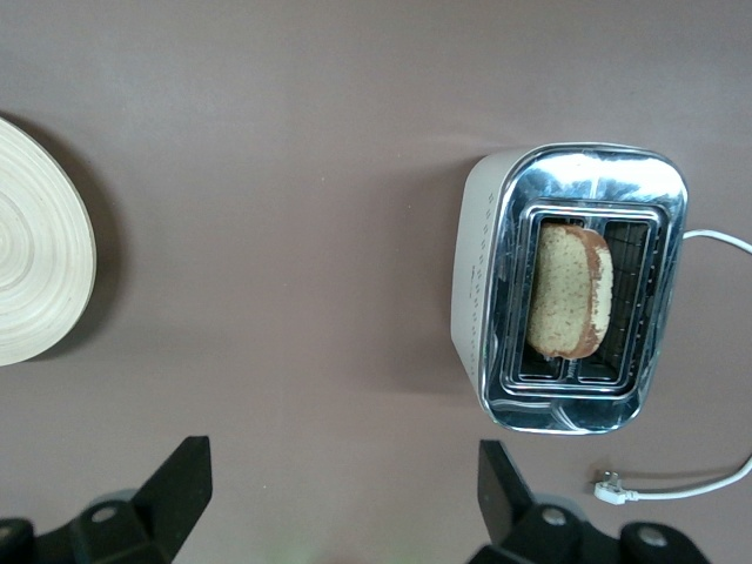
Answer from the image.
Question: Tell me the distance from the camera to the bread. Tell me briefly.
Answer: The camera is 0.35 m from the bread.

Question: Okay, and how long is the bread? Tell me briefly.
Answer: close to 0.10 m

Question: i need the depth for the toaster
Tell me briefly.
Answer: Around 0.37 m.

